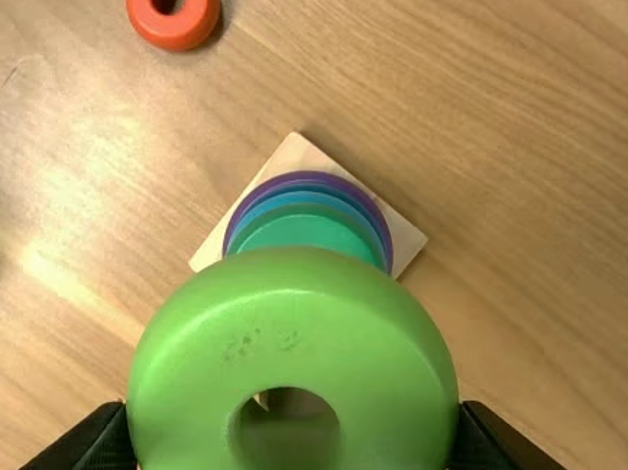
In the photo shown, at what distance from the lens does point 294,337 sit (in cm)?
8.7

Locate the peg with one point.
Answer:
(264, 396)

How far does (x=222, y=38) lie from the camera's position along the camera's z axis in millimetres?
277

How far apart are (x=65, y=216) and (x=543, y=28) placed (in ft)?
0.85

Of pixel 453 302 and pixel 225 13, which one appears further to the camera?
pixel 453 302

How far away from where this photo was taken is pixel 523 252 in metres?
0.29

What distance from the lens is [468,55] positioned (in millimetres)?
279

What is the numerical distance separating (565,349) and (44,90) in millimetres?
301

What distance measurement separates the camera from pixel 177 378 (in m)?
0.09

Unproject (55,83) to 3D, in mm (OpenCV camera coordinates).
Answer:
(-131, -77, 278)

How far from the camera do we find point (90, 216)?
11.31 inches

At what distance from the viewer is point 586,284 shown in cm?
29.5

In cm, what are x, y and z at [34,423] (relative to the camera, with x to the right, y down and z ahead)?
(-15.4, 10.3, 30.1)

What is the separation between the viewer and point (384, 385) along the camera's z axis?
0.09 m

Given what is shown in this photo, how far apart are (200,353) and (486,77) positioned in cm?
24.0

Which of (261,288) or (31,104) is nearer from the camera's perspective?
(261,288)

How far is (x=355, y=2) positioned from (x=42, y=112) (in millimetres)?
167

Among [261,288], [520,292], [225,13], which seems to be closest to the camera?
[261,288]
